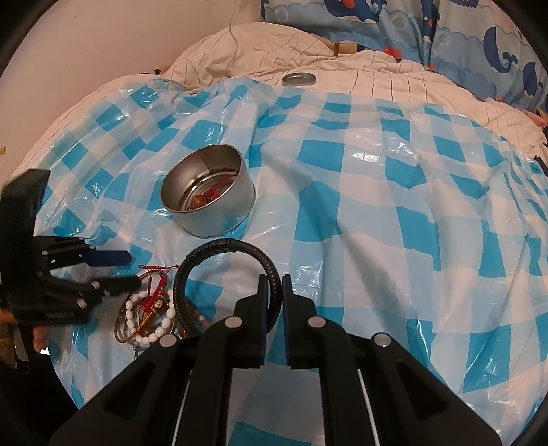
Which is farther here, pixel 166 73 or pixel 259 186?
pixel 166 73

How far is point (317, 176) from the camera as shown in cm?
20.2

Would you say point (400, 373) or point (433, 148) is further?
point (433, 148)

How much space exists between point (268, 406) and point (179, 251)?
6.92 inches

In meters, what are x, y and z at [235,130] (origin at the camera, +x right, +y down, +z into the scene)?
(-0.059, -0.149, 0.286)

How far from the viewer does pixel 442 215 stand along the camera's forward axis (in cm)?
15.8

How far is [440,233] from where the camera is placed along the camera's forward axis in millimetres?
151

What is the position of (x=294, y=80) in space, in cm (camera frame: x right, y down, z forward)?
(5.7, -44.1, 50.3)

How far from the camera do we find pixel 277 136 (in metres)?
0.283

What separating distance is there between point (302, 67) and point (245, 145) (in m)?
0.533

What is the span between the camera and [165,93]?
1.284 ft

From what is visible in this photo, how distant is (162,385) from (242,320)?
0.044 metres

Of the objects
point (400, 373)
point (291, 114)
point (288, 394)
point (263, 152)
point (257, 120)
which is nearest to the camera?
point (400, 373)

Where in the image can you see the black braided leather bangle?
[219, 271]

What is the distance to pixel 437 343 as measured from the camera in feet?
0.337

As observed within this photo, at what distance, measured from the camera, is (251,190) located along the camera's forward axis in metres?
0.228

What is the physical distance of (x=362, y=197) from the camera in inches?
7.32

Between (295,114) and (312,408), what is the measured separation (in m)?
0.412
